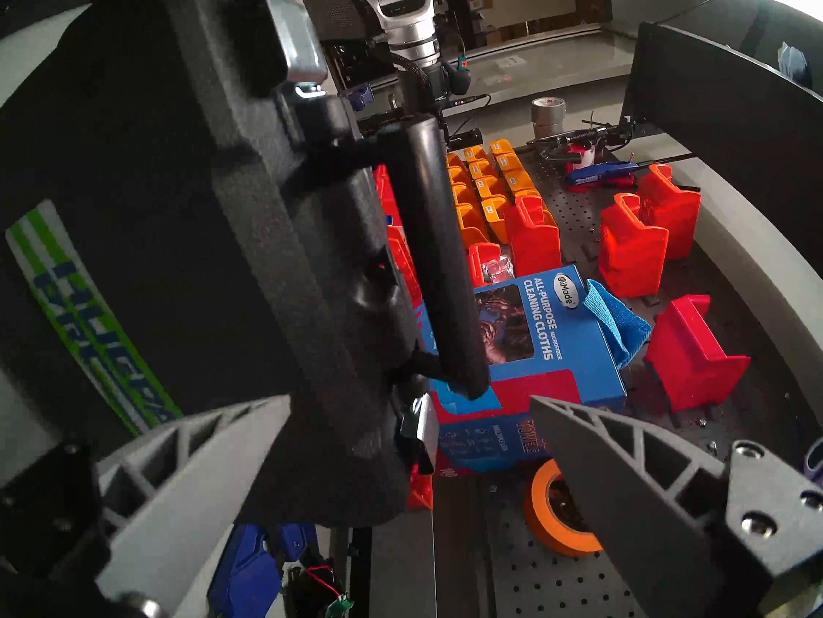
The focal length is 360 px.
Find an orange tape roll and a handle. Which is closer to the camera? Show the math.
Orange tape roll: at (551, 515), depth ≈ 37.6 cm
Handle: at (411, 147), depth ≈ 11.4 cm
Depths: 11.4 < 37.6
Closer: handle
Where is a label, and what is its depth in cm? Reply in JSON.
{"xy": [565, 289], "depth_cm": 40.8}
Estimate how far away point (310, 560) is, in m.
0.383
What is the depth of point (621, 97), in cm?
137.9
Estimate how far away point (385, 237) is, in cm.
16.3
